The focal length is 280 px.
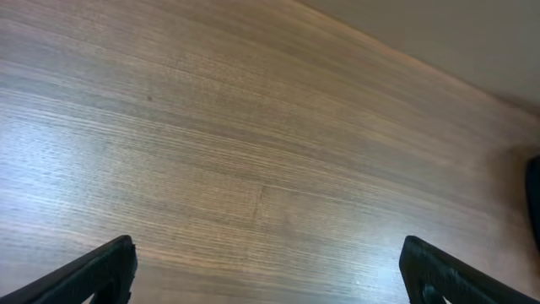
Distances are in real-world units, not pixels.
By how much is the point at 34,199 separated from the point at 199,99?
17.9 cm

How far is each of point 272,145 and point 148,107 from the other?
0.143m

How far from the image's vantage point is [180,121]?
0.300 meters

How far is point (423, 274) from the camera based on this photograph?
0.082 meters

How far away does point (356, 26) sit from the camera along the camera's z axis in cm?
42.3

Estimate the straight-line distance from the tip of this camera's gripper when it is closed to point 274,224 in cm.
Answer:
21.5

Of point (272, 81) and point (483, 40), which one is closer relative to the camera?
point (272, 81)

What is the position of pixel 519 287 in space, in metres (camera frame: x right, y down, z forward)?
(0.371, 0.201, 0.405)

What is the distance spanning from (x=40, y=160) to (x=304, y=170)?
0.266 meters

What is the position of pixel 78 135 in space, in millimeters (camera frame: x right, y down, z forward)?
(-185, -16, 263)

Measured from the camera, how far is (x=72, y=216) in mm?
244

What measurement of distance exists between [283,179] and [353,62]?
0.216 m

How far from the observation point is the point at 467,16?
37.1 centimetres

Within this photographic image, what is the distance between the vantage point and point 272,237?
300 mm

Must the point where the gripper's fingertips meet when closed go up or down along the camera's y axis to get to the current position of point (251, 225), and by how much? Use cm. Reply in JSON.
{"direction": "down", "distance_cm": 4.5}

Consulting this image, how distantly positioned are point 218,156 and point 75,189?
0.136 m

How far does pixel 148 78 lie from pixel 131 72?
1.9cm

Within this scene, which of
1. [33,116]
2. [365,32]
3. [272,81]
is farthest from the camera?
[365,32]

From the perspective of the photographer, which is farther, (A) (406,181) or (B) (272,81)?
(A) (406,181)

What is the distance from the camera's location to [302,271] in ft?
0.988

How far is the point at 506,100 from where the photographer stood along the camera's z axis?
517 millimetres

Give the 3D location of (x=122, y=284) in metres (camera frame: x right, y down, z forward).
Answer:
(-0.048, 0.043, 0.088)

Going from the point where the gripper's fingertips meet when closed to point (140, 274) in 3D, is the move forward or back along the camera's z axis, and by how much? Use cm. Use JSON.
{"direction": "forward", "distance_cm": 15.4}

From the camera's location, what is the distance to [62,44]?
279mm

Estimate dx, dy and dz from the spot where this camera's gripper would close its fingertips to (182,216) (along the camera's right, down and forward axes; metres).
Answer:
(-0.087, 0.031, 0.180)

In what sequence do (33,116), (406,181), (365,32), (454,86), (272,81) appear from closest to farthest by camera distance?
1. (33,116)
2. (272,81)
3. (406,181)
4. (365,32)
5. (454,86)

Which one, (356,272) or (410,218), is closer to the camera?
(356,272)
